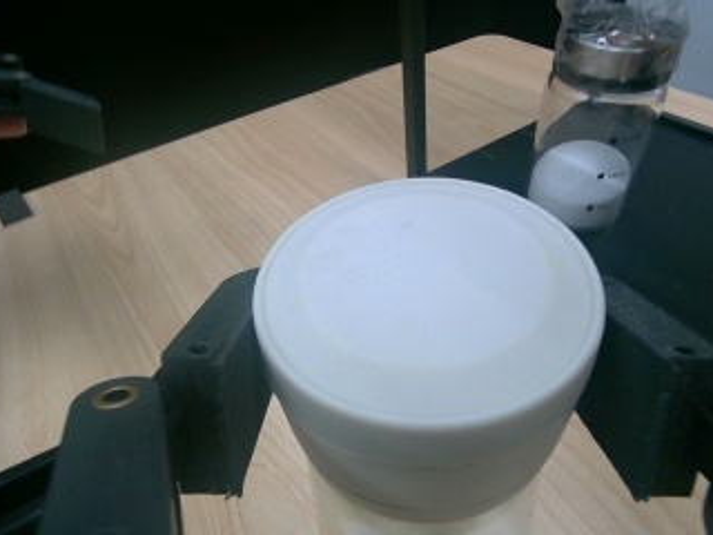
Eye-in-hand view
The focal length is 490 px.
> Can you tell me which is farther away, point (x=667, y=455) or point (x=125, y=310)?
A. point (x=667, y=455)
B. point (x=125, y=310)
B
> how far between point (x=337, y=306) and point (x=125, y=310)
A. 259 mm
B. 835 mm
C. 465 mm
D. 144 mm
A
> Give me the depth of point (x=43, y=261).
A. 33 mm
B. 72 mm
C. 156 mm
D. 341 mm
D
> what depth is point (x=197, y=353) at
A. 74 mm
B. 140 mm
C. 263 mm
A
